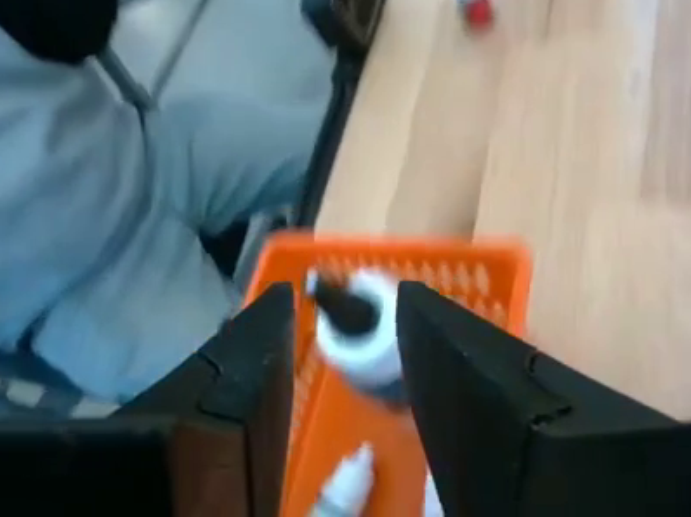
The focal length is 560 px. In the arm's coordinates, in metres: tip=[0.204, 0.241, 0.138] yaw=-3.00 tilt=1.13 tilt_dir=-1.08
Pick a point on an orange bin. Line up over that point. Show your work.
Orange bin: pixel (391, 254)
Spot straight below the gripper: (547, 455)
Gap right in the picture ≈ -0.026 m
Gap up in the picture ≈ 0.066 m
Picture right, in the arm's axes = (cos(yaw), sin(yaw)) = (cos(-3.00), sin(-3.00)) = (-0.990, -0.141)
Picture up, in the arm's axes = (-sin(yaw), cos(yaw)) = (0.141, -0.990)
Move = gap right · picture right + gap up · picture up = -0.026 · (-0.990, -0.141) + 0.066 · (0.141, -0.990) = (0.035, -0.062) m
Target = tip + move = (0.204, 0.241) + (0.035, -0.062) = (0.239, 0.179) m
Length of the move = √(0.035² + (-0.062)²) = 0.071 m
Lined up before moving (within 0.02 m)? 0.071 ≥ 0.02, so no
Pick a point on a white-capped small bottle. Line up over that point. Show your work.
White-capped small bottle: pixel (358, 325)
Spot straight below the gripper: (547, 455)
Gap right in the picture ≈ -0.017 m
Gap up in the picture ≈ 0.016 m
Picture right, in the arm's axes = (cos(yaw), sin(yaw)) = (cos(-3.00), sin(-3.00)) = (-0.990, -0.141)
Picture up, in the arm's axes = (-sin(yaw), cos(yaw)) = (0.141, -0.990)
Move = gap right · picture right + gap up · picture up = -0.017 · (-0.990, -0.141) + 0.016 · (0.141, -0.990) = (0.019, -0.013) m
Target = tip + move = (0.204, 0.241) + (0.019, -0.013) = (0.223, 0.228) m
Length of the move = √(0.019² + (-0.013)²) = 0.023 m
Lined up before moving (within 0.02 m)? 0.023 ≥ 0.02, so no
